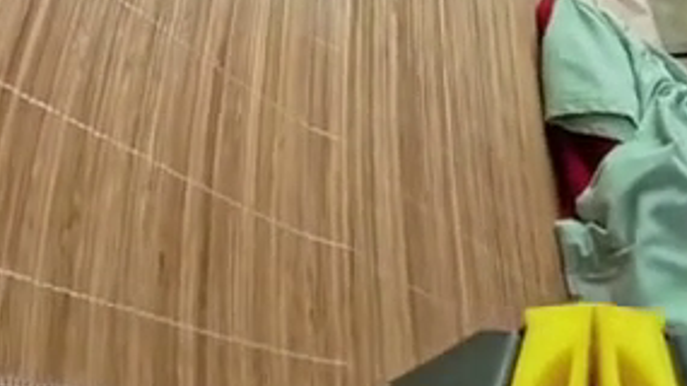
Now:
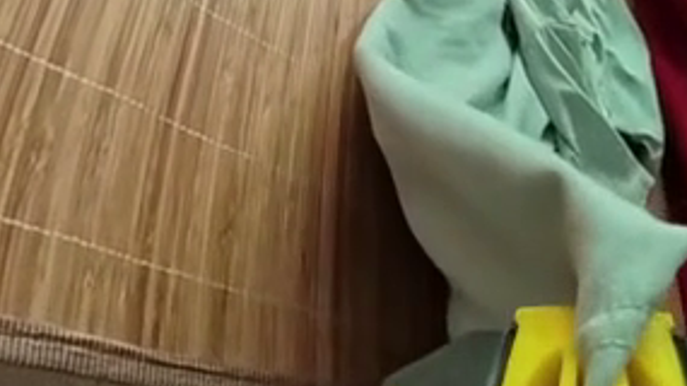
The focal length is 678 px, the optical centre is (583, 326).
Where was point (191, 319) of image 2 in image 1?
[26, 334]
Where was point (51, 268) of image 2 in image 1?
out of view
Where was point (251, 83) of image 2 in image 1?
[110, 49]
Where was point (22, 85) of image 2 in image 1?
out of view
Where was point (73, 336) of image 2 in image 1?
out of view
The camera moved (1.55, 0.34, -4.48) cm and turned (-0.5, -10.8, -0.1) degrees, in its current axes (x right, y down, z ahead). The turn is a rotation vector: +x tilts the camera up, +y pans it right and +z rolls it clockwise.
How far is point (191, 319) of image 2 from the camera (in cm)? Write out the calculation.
In image 1: (26, 334)
Lens distortion: too large to triangulate
Estimated depth ≈ 26.9 cm
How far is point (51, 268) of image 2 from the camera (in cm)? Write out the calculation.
In image 1: out of view, so can't triangulate
Estimated depth ≈ 21.4 cm
